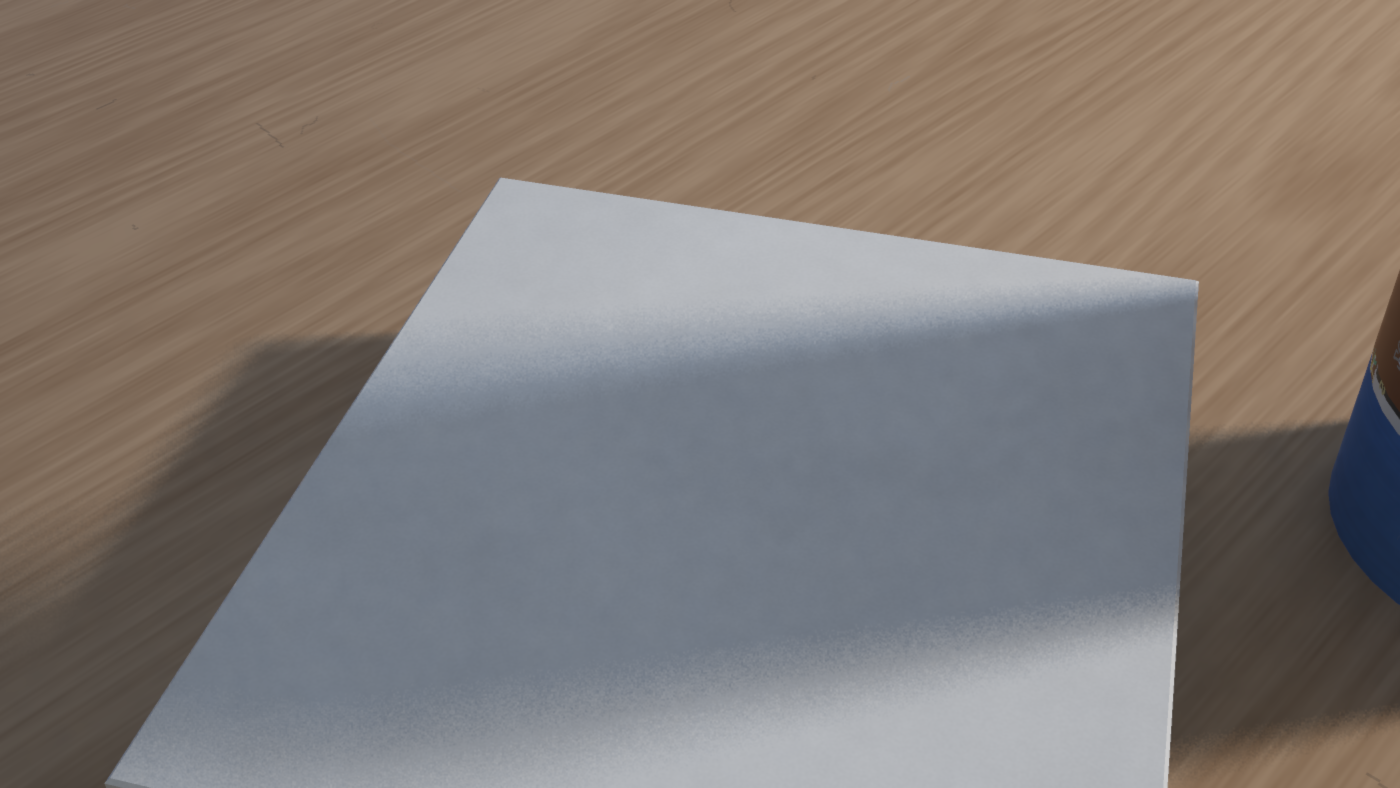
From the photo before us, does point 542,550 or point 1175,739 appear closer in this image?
point 542,550

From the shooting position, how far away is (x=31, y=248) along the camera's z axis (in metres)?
0.489

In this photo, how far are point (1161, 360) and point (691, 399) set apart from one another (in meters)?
0.106

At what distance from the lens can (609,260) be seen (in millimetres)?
399

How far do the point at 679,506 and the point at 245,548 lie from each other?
12.2 centimetres

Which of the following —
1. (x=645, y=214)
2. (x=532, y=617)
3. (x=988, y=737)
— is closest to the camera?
(x=988, y=737)

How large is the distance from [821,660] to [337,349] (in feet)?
0.663

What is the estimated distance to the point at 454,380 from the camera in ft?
1.196

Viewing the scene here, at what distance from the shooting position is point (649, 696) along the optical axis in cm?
29.7

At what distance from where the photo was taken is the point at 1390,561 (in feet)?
1.239

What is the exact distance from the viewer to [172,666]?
36.7 cm

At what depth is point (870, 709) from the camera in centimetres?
29.5

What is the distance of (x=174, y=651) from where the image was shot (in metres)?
0.370

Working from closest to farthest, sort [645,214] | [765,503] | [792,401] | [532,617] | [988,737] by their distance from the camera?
[988,737] < [532,617] < [765,503] < [792,401] < [645,214]

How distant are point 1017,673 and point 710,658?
5.6cm

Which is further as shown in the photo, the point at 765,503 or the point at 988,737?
the point at 765,503

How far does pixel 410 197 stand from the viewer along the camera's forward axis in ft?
1.670

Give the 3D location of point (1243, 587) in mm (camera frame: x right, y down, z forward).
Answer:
(127, 45, 384)

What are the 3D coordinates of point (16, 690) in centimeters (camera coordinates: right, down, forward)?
(-15.1, 6.5, 36.2)

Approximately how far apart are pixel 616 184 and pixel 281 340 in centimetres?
11.9

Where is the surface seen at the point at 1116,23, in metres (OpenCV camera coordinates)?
(0.150, -0.134, 0.592)

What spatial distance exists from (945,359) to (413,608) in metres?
0.133

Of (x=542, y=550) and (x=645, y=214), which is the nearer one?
(x=542, y=550)
